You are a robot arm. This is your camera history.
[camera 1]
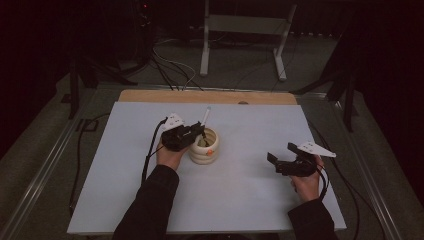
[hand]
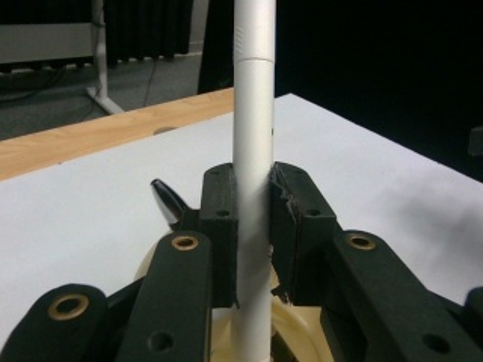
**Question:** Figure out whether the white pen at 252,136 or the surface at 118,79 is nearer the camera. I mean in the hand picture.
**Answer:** white pen at 252,136

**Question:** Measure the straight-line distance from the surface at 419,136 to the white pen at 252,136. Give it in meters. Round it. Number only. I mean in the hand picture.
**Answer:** 0.71

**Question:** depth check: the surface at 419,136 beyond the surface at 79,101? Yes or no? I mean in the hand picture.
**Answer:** No.

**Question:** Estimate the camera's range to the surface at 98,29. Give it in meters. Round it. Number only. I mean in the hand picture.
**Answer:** 1.45

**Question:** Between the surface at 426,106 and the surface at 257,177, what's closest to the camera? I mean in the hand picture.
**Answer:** surface at 257,177

